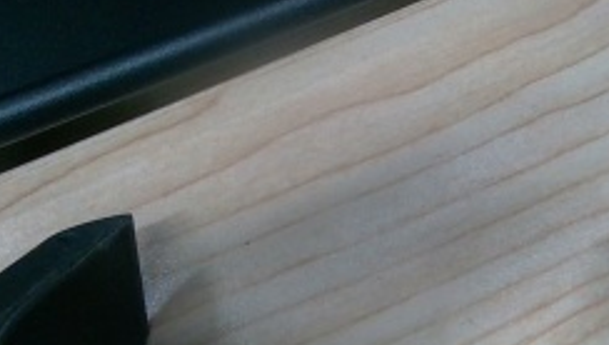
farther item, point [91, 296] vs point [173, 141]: Point [173, 141].
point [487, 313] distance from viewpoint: 116 mm.
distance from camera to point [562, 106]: 128 mm.
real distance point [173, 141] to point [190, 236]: 23 mm.
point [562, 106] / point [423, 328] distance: 64 mm.
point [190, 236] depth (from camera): 123 mm.
